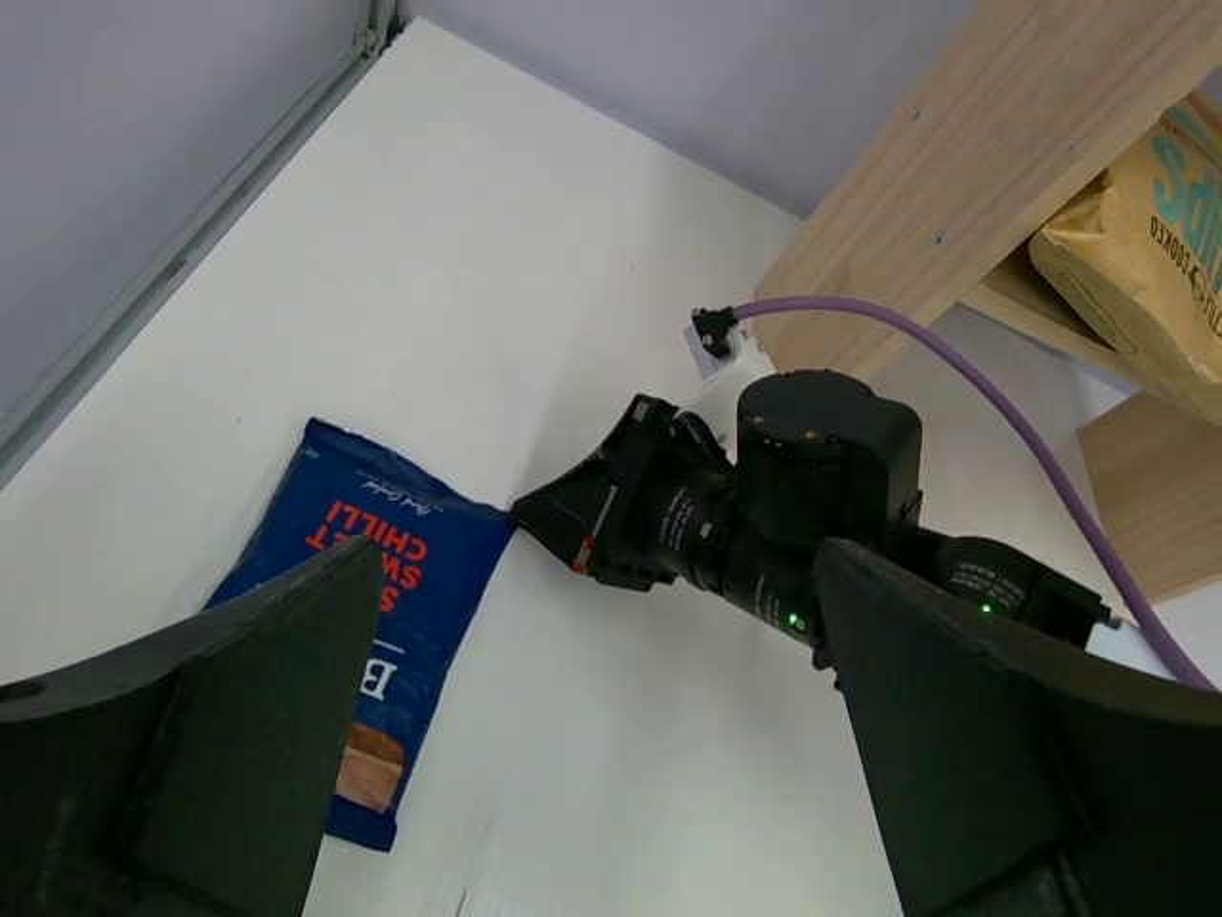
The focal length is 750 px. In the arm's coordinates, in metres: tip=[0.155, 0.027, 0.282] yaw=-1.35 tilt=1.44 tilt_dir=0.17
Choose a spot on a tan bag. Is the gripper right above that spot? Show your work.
Tan bag: at (1131, 253)
Where the gripper would land: (407, 778)
Offset right in the picture ≈ 0.272 m
Offset up in the picture ≈ 0.215 m
Picture right, in the arm's axes = (cos(yaw), sin(yaw)) = (cos(-1.35), sin(-1.35)) = (0.219, -0.976)
Picture up, in the arm's axes = (-sin(yaw), cos(yaw)) = (0.976, 0.219)
Move = offset right · picture right + offset up · picture up = 0.272 · (0.219, -0.976) + 0.215 · (0.976, 0.219) = (0.269, -0.218) m
Goal = tip + move = (0.155, 0.027) + (0.269, -0.218) = (0.424, -0.191) m
Distance to move = √(0.269² + (-0.218)²) = 0.346 m
Lined up (within 0.02 m)? 0.346 ≥ 0.02, so no
